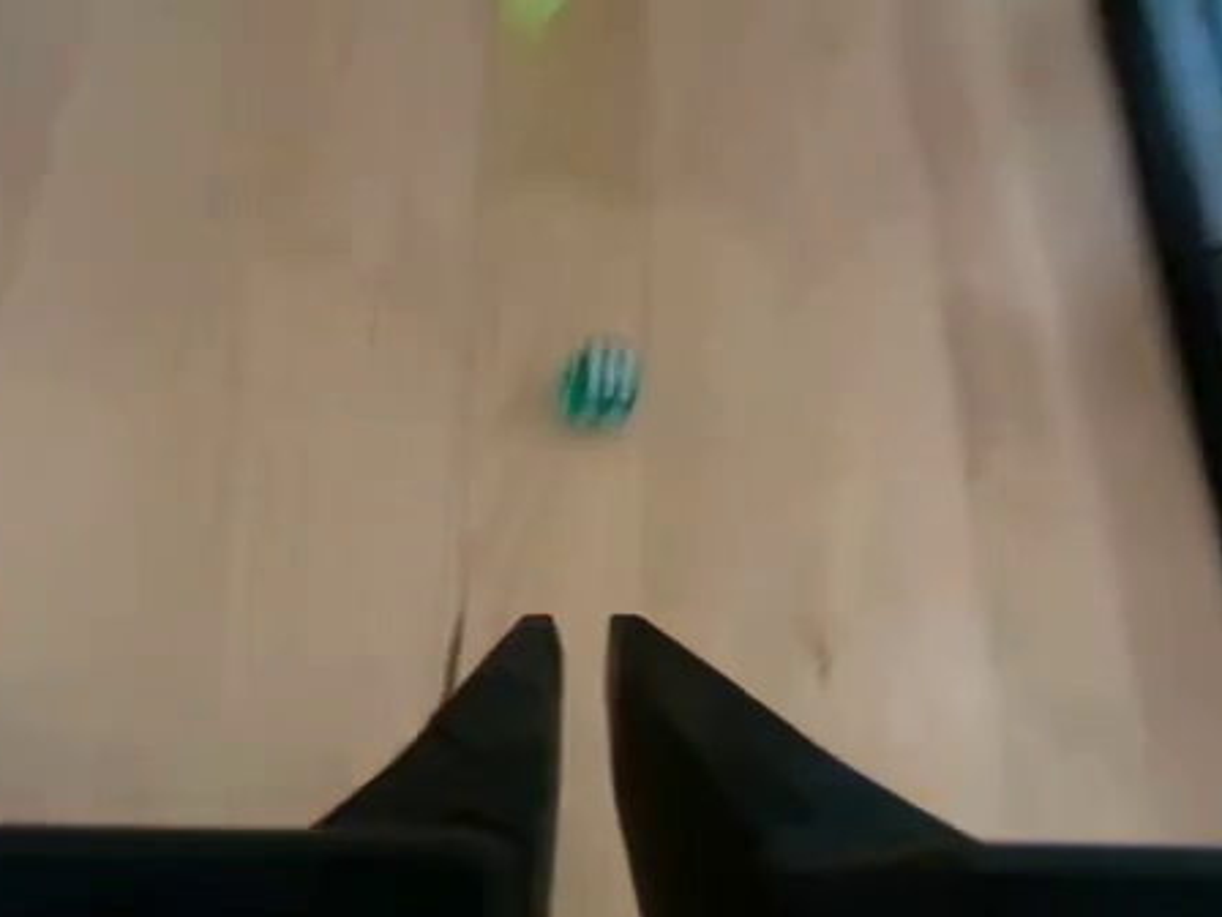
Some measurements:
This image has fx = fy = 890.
The span of the green bead located at (x=598, y=386) from edge to edge is 2.0 centimetres.
